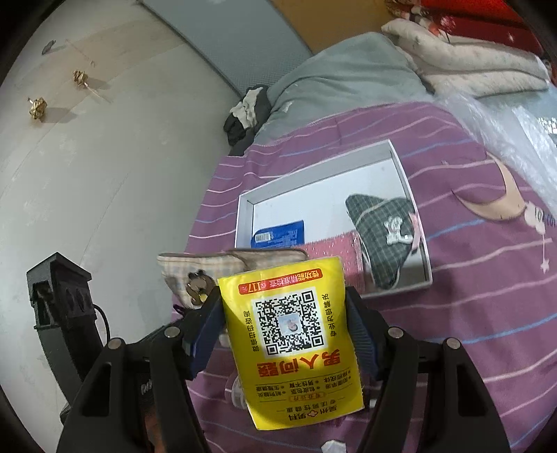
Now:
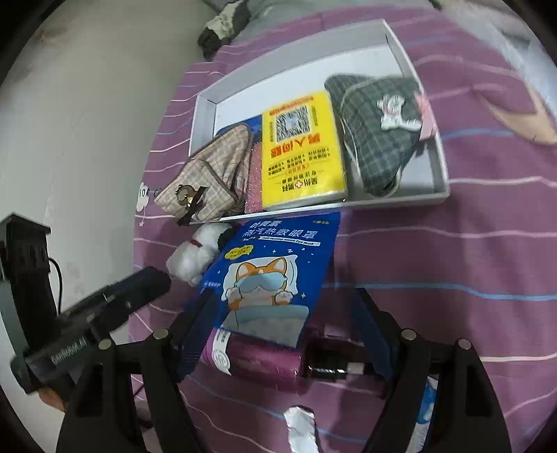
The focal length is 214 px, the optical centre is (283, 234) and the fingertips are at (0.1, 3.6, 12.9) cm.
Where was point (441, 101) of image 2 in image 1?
[429, 207]
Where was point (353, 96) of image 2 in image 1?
[367, 217]
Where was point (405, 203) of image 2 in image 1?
[403, 291]
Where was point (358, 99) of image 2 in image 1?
[371, 220]
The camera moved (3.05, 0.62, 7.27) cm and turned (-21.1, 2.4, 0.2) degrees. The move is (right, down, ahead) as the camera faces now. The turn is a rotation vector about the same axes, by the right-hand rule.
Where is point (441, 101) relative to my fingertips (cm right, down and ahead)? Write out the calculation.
Match in image 1: (429, 207)
Lens distortion: too large to triangulate
Depth by eye ≈ 11.9 cm
Right of the camera ≈ 13.6 cm
Down from the camera ≈ -11.4 cm
Offset = (right, down, depth) − fingertips = (13.6, -11.4, 11.9) − (0.1, 3.6, 12.9) = (13.5, -15.0, -1.0) cm
Between the fingers? no
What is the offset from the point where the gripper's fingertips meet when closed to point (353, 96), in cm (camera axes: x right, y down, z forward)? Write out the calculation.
Match in image 1: (367, 217)
Lens distortion: too large to triangulate
Depth by eye ≈ 12.8 cm
Right of the camera ≈ 5.1 cm
Down from the camera ≈ -10.2 cm
Offset = (right, down, depth) − fingertips = (5.1, -10.2, 12.8) − (0.1, 3.6, 12.9) = (5.0, -13.8, -0.1) cm
Between the fingers? no
